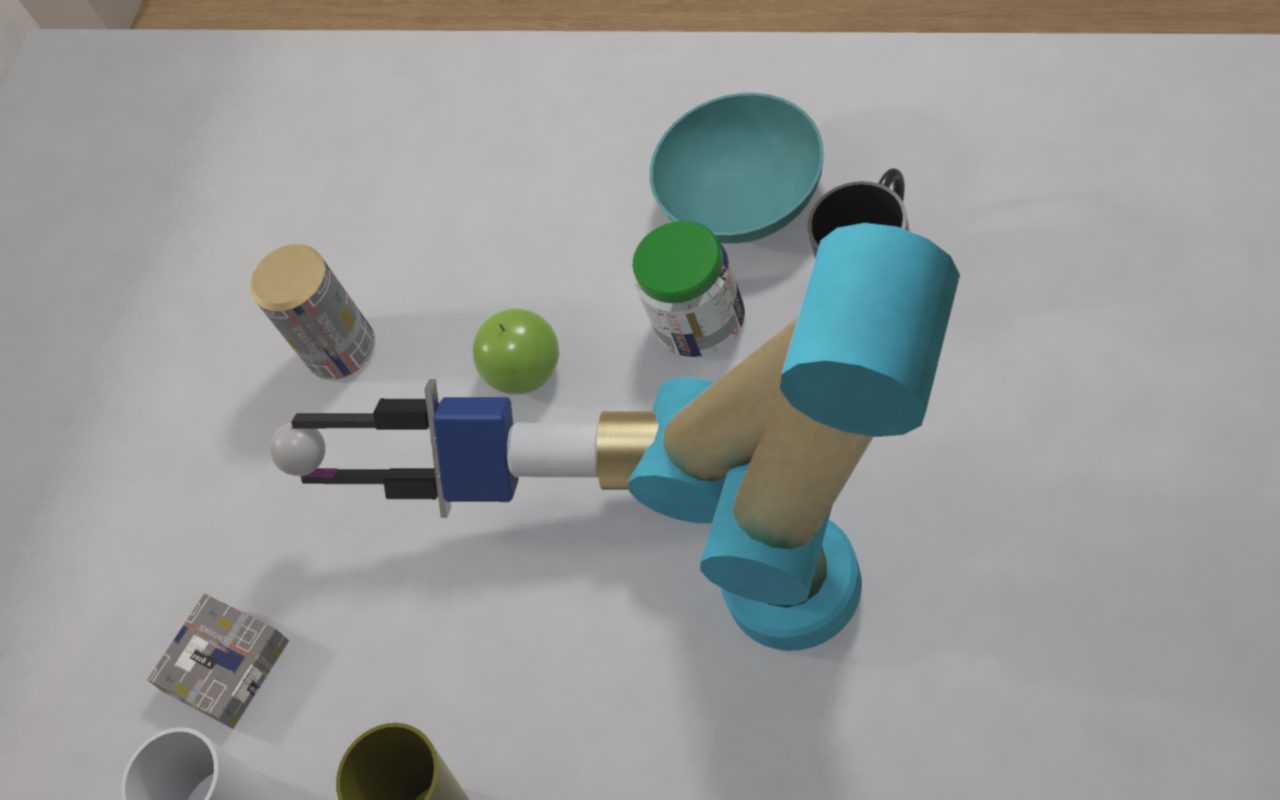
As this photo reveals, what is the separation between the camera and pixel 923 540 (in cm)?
124.8

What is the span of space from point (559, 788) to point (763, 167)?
0.57m

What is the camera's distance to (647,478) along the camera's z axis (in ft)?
4.04

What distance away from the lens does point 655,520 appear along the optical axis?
1.31 metres

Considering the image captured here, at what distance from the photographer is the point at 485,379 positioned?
4.495 feet

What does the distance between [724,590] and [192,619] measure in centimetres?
43.8

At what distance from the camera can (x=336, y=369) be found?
4.713 ft

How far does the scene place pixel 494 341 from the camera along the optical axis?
1354 mm

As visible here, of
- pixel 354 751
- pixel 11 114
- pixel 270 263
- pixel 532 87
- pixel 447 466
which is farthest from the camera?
pixel 11 114

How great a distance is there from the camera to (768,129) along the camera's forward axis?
145.0 centimetres

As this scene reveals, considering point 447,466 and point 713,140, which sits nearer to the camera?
point 447,466

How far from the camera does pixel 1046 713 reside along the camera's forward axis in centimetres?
116.2

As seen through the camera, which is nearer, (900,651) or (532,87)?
(900,651)

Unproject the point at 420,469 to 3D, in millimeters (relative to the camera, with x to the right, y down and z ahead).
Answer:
(-173, 55, 1310)

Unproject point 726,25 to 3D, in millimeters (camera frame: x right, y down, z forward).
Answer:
(129, -560, 2479)

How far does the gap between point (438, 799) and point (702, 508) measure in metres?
0.29

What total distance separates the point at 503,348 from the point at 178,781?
420 millimetres
